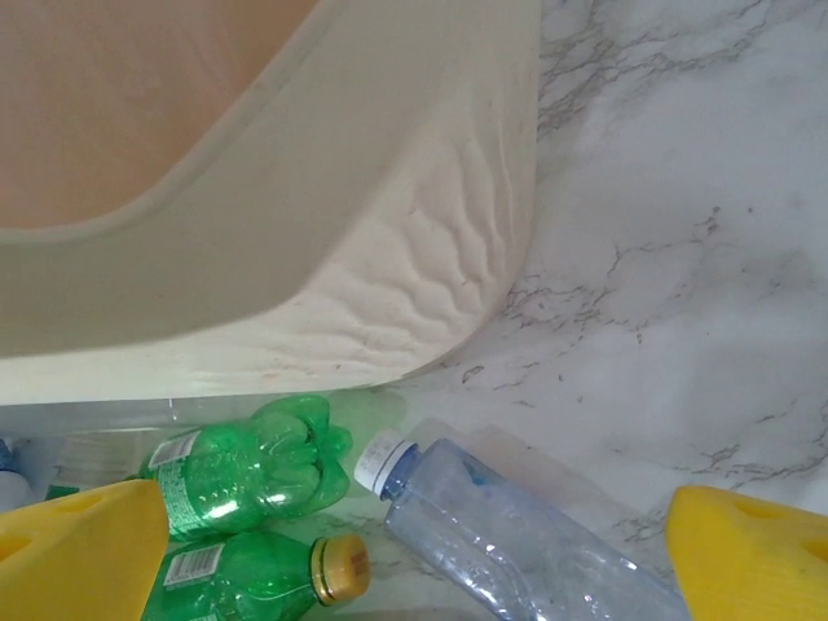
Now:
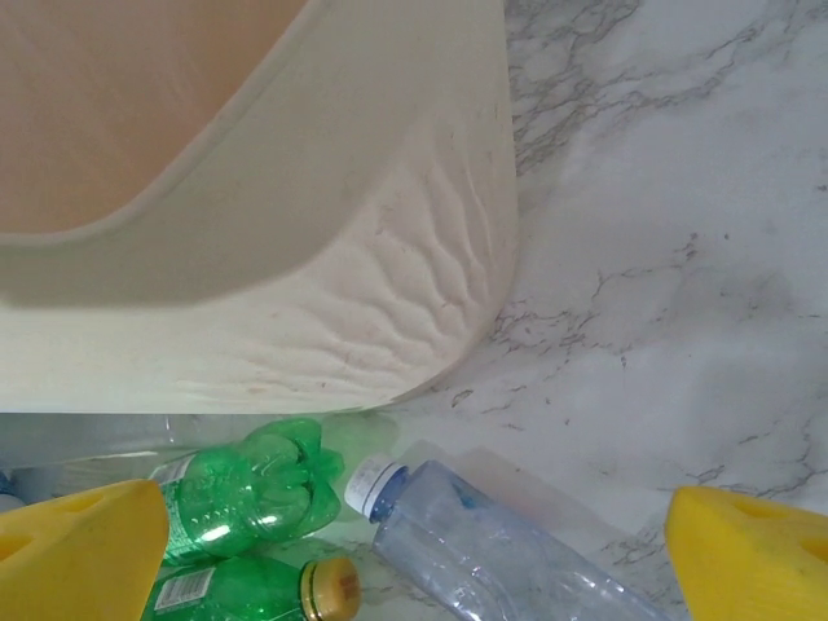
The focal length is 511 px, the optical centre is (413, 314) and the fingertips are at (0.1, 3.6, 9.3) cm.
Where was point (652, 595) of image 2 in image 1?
[662, 572]
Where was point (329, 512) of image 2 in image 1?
[338, 490]
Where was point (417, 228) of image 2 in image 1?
[448, 204]
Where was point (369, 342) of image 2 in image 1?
[389, 324]
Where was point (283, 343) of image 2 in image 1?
[305, 330]
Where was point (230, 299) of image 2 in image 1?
[255, 289]
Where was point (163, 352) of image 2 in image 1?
[180, 347]
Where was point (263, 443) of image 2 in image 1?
[271, 421]
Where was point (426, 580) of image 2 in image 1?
[439, 559]
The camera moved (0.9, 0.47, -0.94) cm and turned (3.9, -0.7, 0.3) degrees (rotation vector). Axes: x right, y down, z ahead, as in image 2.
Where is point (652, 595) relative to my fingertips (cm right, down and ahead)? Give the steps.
In image 1: (662, 572)
Lens distortion: small
Without the rotation = (662, 572) rotated by (-3.9, 0.7, -0.3) degrees = (681, 618)
Parallax in x = 681 - 652 = 29 px
Pixels from centre = 681 - 413 = 268 px
Depth = (focal length × move right - pixels from centre × move ahead) / parallax = (511 × 0.9 - 268 × (-0.94)) / 29 = (459.9 - (-251.92)) / 29 = 711.82 / 29 = 24.5 cm
Right of the camera ≈ 11.7 cm
Down from the camera ≈ 13.6 cm
Offset = (right, down, depth) - fingertips = (11.7, 13.6, 24.5) - (0.1, 3.6, 9.3) = (11.6, 10.0, 15.2) cm
Would the fingertips close on that exact spot? no
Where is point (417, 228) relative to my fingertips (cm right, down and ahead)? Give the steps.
In image 1: (448, 204)
Lens distortion: small
Without the rotation = (448, 204) rotated by (-3.9, 0.7, -0.3) degrees = (453, 240)
Parallax in x = 453 - 417 = 36 px
Pixels from centre = 453 - 413 = 40 px
Depth = (focal length × move right - pixels from centre × move ahead) / parallax = (511 × 0.9 - 40 × (-0.94)) / 36 = (459.9 - (-37.6)) / 36 = 497.5 / 36 = 13.8 cm
Right of the camera = (x - centre x) × depth / focal length = (417 - 413) × 13.8 / 511 = 0.1 cm
Down from the camera = (y - centre y) × depth / focal length = (228 - 314) × 13.8 / 511 = -2.3 cm
Offset = (right, down, depth) - fingertips = (0.1, -2.3, 13.8) - (0.1, 3.6, 9.3) = (0.0, -5.9, 4.5) cm
Would the fingertips close on that exact spot? no
